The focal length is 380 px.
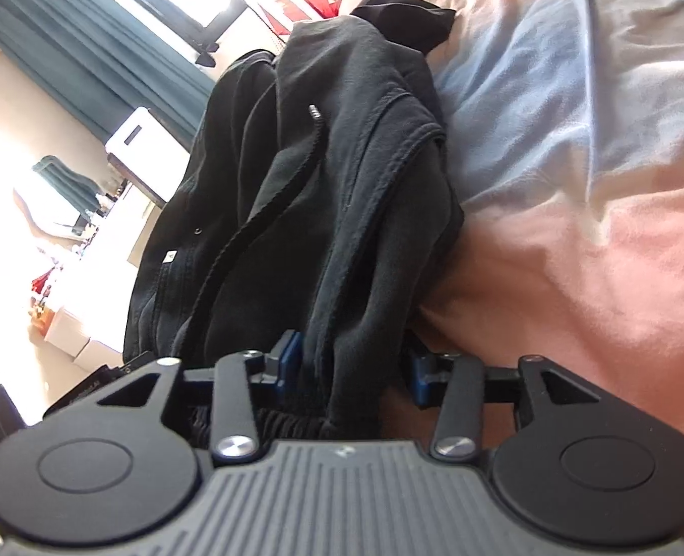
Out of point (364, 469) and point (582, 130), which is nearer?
point (364, 469)

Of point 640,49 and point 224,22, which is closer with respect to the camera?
point 640,49

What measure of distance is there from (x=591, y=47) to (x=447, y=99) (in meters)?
0.133

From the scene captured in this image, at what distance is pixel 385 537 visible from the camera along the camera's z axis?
0.135 ft

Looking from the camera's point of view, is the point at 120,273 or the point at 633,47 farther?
the point at 120,273

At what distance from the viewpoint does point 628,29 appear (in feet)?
0.531

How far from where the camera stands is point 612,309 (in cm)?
12.2

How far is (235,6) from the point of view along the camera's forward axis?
4.678ft

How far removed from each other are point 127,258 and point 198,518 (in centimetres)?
156.5

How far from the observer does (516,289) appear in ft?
0.532

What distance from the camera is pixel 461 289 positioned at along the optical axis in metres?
0.185

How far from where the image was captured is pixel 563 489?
0.044 m

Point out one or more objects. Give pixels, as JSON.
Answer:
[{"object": "black hoodie", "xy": [320, 179]}]

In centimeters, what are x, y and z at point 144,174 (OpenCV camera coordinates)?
(-77.5, -39.4, 129.3)

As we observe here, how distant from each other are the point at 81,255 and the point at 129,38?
1124mm

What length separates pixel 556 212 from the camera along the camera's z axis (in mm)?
163

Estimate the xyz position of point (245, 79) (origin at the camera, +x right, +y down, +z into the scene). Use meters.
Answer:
(-0.107, -0.214, 0.360)

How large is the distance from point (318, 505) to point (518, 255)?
15.5 centimetres
